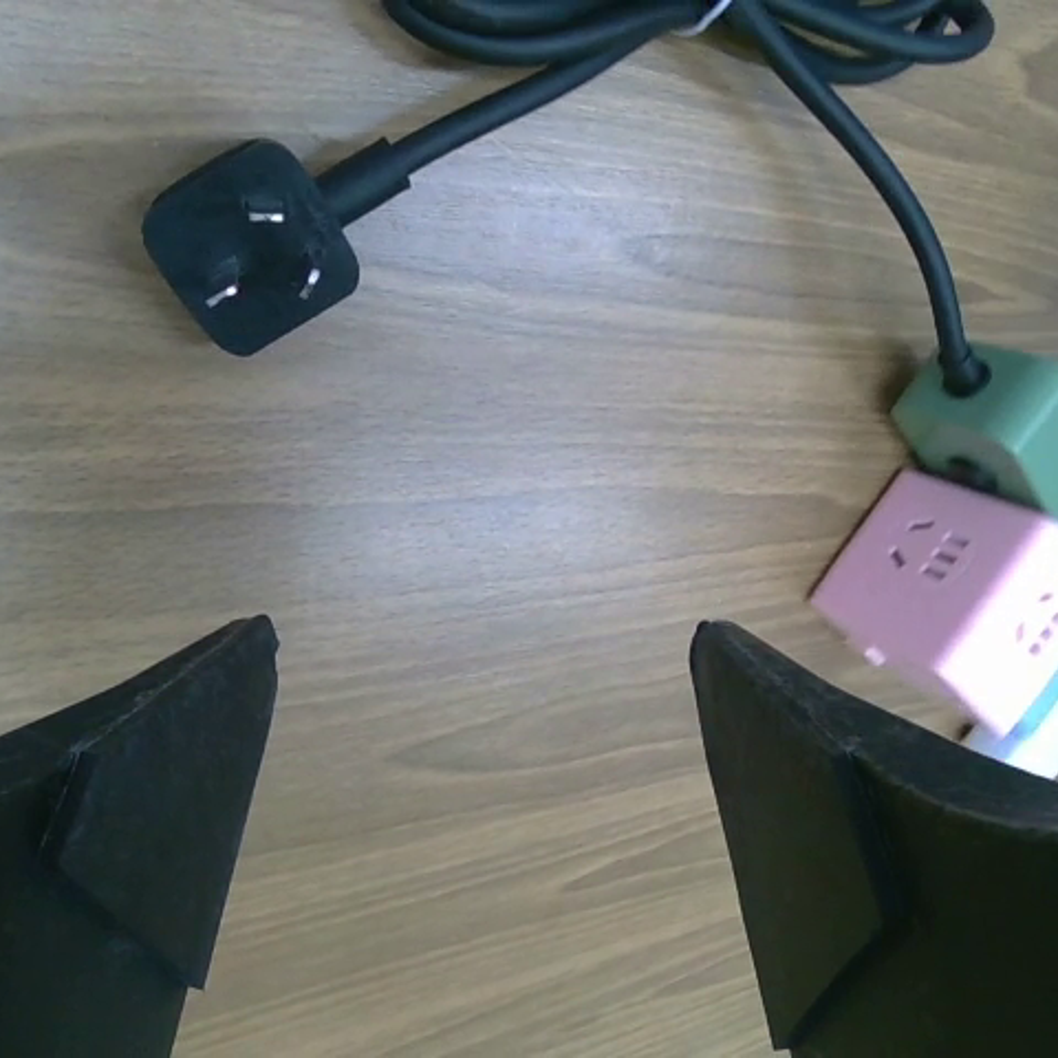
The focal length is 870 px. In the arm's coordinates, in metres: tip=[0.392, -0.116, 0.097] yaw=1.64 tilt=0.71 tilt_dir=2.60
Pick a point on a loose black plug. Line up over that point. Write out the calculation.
Loose black plug: pixel (254, 217)
Spot straight below the gripper: (350, 511)
Gap right in the image ≈ -0.022 m
Gap up in the image ≈ 0.070 m
Image right, in the arm's axes = (cos(yaw), sin(yaw)) = (cos(1.64), sin(1.64)) = (-0.069, 0.998)
Image up, in the arm's axes = (-sin(yaw), cos(yaw)) = (-0.998, -0.069)
Move = gap right × image right + gap up × image up = -0.022 × (-0.069, 0.998) + 0.070 × (-0.998, -0.069) = (-0.068, -0.027) m
New position = tip + move = (0.392, -0.116) + (-0.068, -0.027) = (0.324, -0.143) m
Distance to move = √((-0.068)² + (-0.027)²) = 0.073 m
Lined up before the move (within 0.02 m)? 0.073 ≥ 0.02, so no
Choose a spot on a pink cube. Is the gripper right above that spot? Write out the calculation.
Pink cube: pixel (964, 596)
Spot straight below the gripper: (350, 511)
Gap right in the image ≈ 0.181 m
Gap up in the image ≈ -0.041 m
Image right, in the arm's axes = (cos(yaw), sin(yaw)) = (cos(1.64), sin(1.64)) = (-0.069, 0.998)
Image up, in the arm's axes = (-sin(yaw), cos(yaw)) = (-0.998, -0.069)
Move = gap right × image right + gap up × image up = 0.181 × (-0.069, 0.998) + (-0.041) × (-0.998, -0.069) = (0.028, 0.183) m
New position = tip + move = (0.392, -0.116) + (0.028, 0.183) = (0.420, 0.067) m
Distance to move = √(0.028² + 0.183²) = 0.185 m
Lined up (within 0.02 m)? 0.185 ≥ 0.02, so no
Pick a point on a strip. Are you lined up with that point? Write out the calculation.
Strip: pixel (1041, 463)
Spot straight below the gripper: (350, 511)
Gap right in the image ≈ 0.197 m
Gap up in the image ≈ 0.001 m
Image right, in the arm's axes = (cos(yaw), sin(yaw)) = (cos(1.64), sin(1.64)) = (-0.069, 0.998)
Image up, in the arm's axes = (-sin(yaw), cos(yaw)) = (-0.998, -0.069)
Move = gap right × image right + gap up × image up = 0.197 × (-0.069, 0.998) + 0.001 × (-0.998, -0.069) = (-0.015, 0.197) m
New position = tip + move = (0.392, -0.116) + (-0.015, 0.197) = (0.377, 0.081) m
Distance to move = √((-0.015)² + 0.197²) = 0.198 m
Lined up (within 0.02 m)? 0.198 ≥ 0.02, so no
